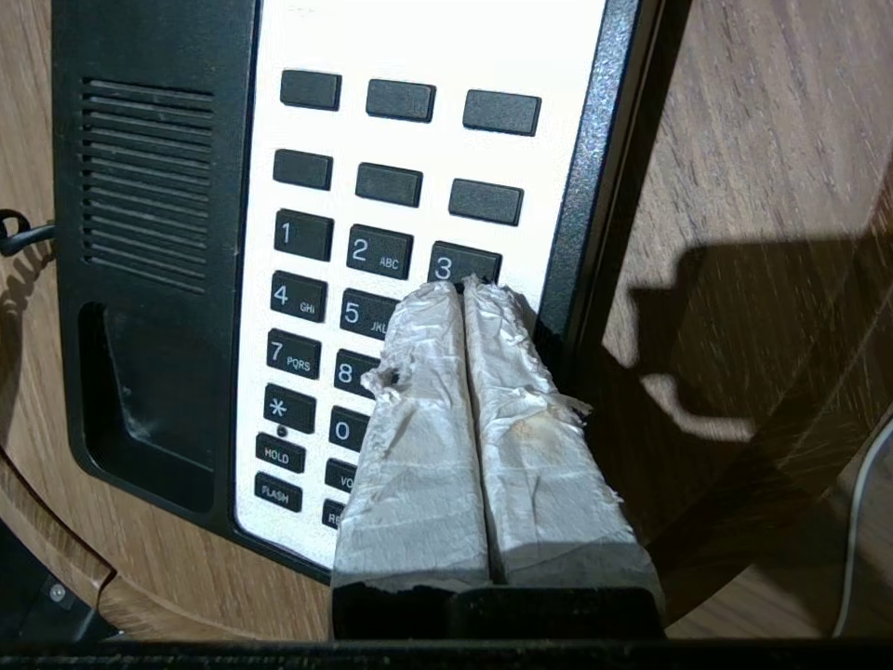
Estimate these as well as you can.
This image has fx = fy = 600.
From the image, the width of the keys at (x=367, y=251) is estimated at 1 cm.
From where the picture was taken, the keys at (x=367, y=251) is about 14 cm away.
